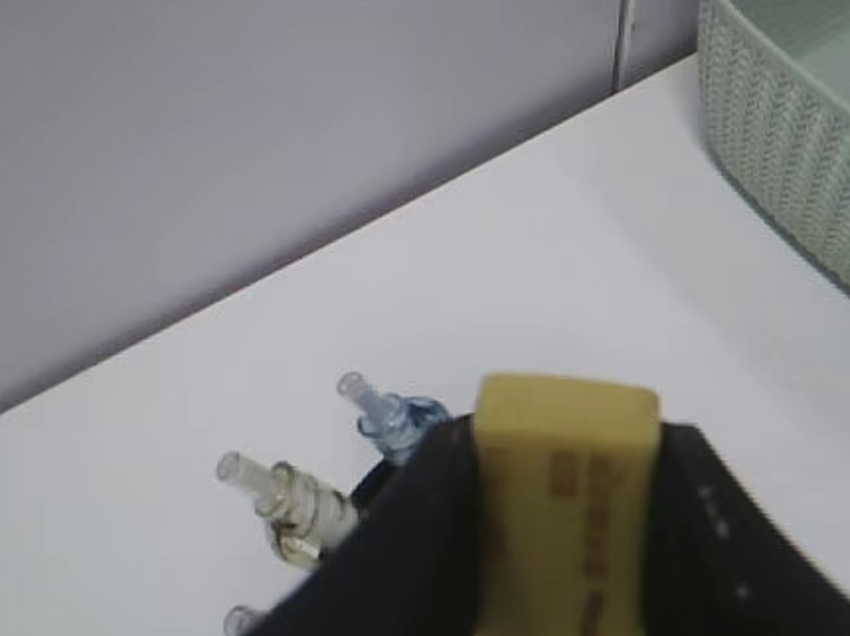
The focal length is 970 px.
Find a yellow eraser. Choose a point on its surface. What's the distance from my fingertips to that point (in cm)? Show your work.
Where the fingertips would meet: pixel (559, 492), depth ≈ 12.0 cm
Yellow eraser: pixel (568, 447), depth ≈ 10.5 cm
Forward = object depth − fingertip depth = 10.5 − 12.0 = -1.5 cm
Right of the fingertips ≈ 0.1 cm
Down from the fingertips ≈ -0.9 cm
Straight-line distance = √(forward² + right² + down²) = √((-1.5)² + 0.1² + (-0.9)²) = 1.8 cm
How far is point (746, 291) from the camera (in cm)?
34.9
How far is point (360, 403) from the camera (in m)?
0.223
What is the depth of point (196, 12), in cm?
26.5
